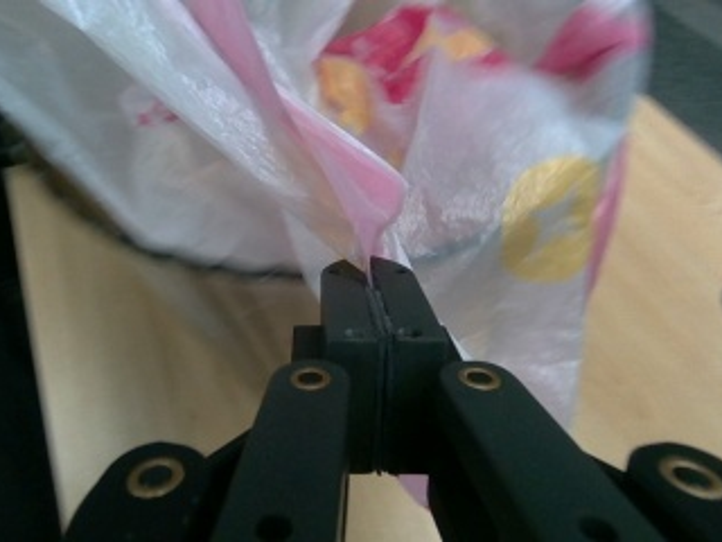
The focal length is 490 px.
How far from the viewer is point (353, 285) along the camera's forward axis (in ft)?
0.369

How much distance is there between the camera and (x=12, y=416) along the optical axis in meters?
0.340

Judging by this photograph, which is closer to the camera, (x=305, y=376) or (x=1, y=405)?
(x=305, y=376)

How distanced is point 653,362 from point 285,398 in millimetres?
374

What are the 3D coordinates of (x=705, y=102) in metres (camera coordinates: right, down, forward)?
(0.927, -0.456, 1.403)

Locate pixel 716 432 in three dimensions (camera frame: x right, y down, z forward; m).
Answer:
(0.235, 0.108, 0.346)

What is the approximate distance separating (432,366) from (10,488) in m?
0.362

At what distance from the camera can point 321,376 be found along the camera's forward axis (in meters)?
0.076

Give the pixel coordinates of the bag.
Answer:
(474, 125)

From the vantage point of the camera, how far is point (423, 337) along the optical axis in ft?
0.277

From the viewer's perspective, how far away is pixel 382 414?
8.6 cm

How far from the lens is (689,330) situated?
0.382 metres

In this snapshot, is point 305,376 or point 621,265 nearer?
point 305,376

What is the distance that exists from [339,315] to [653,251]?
40.3 cm

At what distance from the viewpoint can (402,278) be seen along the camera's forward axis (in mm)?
117

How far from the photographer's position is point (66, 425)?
0.334m

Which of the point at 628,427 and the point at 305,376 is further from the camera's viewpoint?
the point at 628,427

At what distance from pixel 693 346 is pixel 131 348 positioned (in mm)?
418
